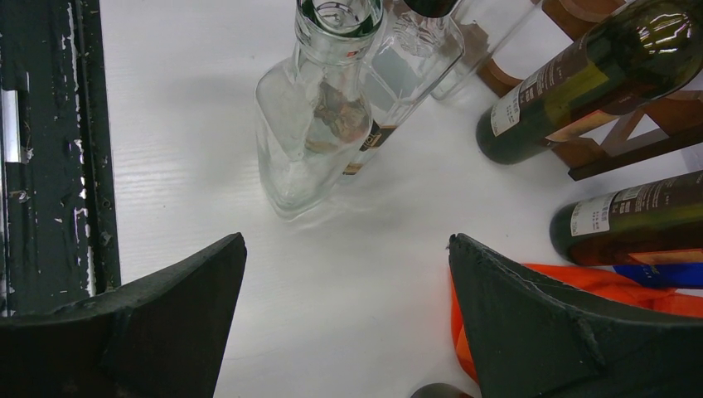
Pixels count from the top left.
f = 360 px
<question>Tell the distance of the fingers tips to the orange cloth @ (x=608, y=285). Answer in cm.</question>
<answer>37.2</answer>
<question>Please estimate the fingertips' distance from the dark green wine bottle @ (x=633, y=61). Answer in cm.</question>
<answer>25.2</answer>
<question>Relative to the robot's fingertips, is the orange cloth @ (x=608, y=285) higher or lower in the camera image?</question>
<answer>lower</answer>
